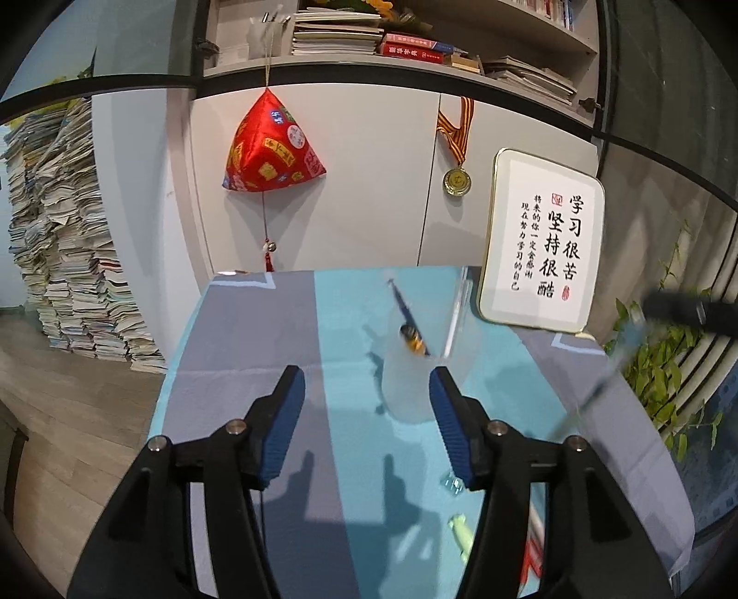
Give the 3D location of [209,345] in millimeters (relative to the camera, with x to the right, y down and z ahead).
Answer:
(-189, 52, 290)

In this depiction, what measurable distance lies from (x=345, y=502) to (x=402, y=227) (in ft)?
1.86

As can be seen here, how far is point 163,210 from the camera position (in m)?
0.45

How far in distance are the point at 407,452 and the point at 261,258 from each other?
555 mm

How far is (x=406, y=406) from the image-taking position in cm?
22.6

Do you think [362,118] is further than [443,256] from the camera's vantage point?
No

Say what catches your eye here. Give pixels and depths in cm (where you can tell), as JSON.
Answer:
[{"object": "clear pen", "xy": [457, 318]}, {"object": "frosted translucent pen cup", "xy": [406, 387], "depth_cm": 21.3}, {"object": "dark blue pen", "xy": [406, 309]}]

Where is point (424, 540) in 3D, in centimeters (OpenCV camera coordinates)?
(4.0, 17.9, 15.2)

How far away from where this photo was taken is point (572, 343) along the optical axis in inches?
13.06

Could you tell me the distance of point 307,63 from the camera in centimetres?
40.0

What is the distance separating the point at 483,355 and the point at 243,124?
0.51 meters

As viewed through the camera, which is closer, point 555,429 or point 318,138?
point 555,429

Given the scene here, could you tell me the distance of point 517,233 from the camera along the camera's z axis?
0.33m

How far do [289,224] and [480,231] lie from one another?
461 mm

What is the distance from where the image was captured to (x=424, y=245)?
67.0cm

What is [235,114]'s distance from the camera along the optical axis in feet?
1.39

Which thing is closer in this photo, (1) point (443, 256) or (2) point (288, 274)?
(2) point (288, 274)

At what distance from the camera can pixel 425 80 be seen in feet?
1.47
